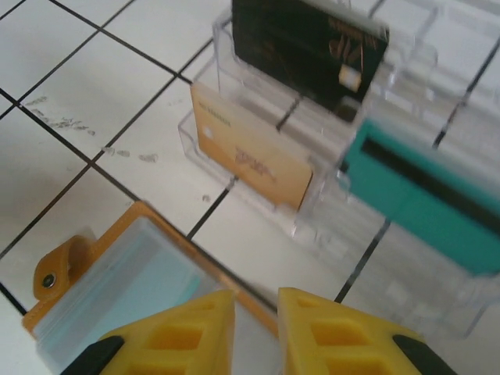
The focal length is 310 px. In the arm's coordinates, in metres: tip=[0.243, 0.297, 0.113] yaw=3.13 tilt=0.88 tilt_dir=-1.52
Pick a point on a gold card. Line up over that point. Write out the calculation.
Gold card: pixel (266, 159)
Where the gripper would land: (269, 315)
Offset right in the image ≈ 0.003 m
Offset up in the image ≈ 0.082 m
Image right, in the arm's axes = (cos(yaw), sin(yaw)) = (cos(3.13), sin(3.13)) = (-1.000, 0.012)
Image up, in the arm's axes = (-sin(yaw), cos(yaw)) = (-0.012, -1.000)
Move = offset right × image right + offset up × image up = 0.003 × (-1.000, 0.012) + 0.082 × (-0.012, -1.000) = (-0.004, -0.082) m
New position = tip + move = (0.243, 0.297) + (-0.004, -0.082) = (0.239, 0.215) m
Distance to move = √((-0.004)² + (-0.082)²) = 0.082 m
Already lined up (within 0.02 m)? 0.082 ≥ 0.02, so no
